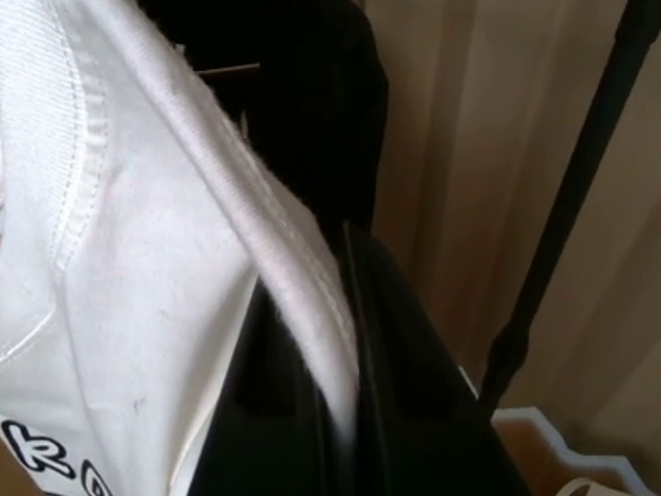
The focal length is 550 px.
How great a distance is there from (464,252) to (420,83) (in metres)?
0.388

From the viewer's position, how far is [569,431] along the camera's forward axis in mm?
1365

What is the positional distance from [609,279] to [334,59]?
25.36 inches

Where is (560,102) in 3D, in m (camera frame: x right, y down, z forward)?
(0.348, -0.222, 0.863)

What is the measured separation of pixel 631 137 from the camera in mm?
838

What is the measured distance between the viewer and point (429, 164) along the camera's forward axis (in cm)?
107.7

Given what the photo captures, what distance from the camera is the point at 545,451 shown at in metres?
1.373

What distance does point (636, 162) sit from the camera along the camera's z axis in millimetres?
858

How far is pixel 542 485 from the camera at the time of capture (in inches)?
51.41

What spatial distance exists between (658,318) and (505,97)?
19.20 inches

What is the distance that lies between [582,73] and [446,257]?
1.635ft

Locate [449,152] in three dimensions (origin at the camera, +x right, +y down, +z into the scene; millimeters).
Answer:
(217, -176, 1034)

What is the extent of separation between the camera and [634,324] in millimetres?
1046

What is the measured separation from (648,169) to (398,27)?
0.444 metres

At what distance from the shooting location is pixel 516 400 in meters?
1.397

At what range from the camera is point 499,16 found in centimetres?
82.8

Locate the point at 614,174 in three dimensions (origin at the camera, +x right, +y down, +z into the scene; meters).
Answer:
(0.440, -0.114, 0.884)

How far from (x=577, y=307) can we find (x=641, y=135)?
0.394m
